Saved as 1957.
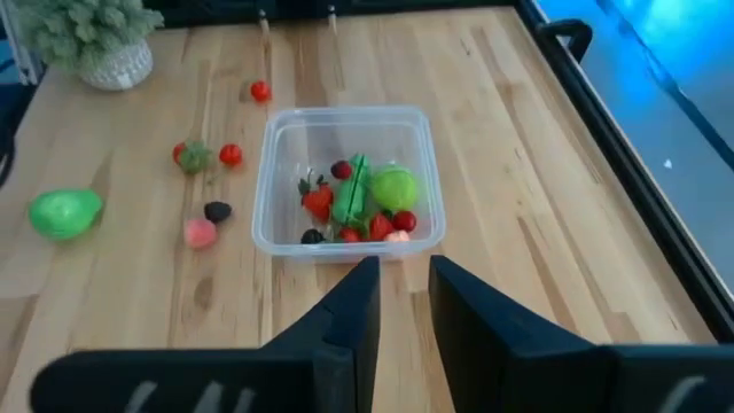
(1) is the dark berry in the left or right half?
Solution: left
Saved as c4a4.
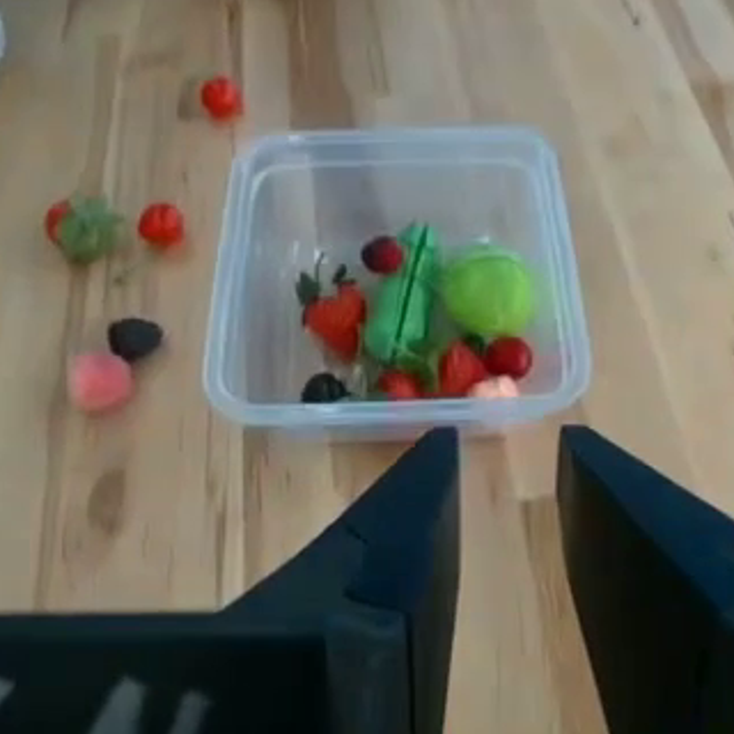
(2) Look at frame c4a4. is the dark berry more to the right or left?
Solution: left
